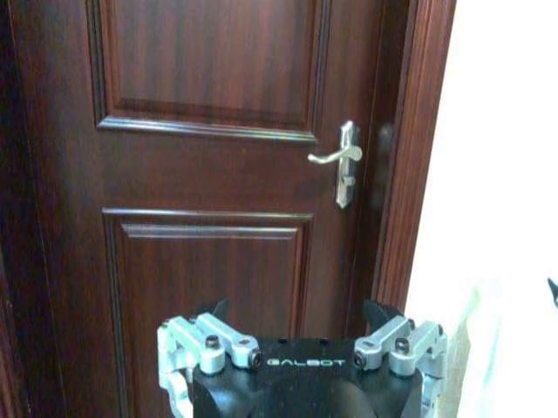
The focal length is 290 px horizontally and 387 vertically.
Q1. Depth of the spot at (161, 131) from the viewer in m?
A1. 0.597 m

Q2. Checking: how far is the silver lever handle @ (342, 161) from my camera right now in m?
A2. 0.660 m

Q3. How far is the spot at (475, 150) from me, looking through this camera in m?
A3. 0.612 m

